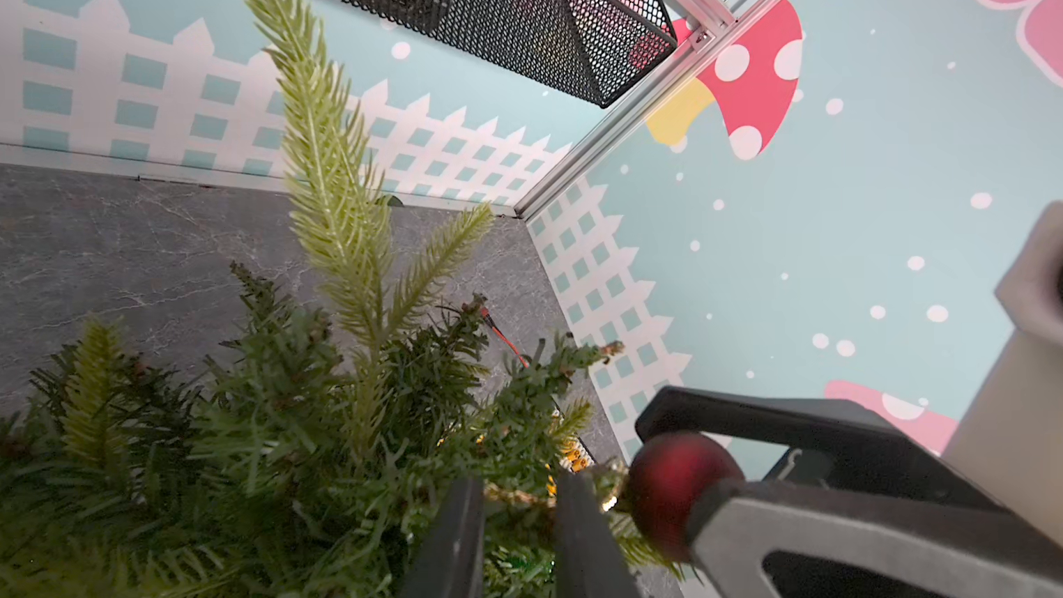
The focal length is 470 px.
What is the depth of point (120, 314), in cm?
40.2
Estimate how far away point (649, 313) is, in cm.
75.4
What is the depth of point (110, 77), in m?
0.391
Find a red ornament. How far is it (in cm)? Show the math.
Position in the image: (672, 492)
Edge pixels: (643, 535), (709, 437)
Span in pixels = sqrt((709 - 643)^2 + (535 - 437)^2) = 118 px
Real span: about 2.6 cm
Depth = focal length * real span / span in pixels = 470 * 2.6 / 118 = 10.4 cm
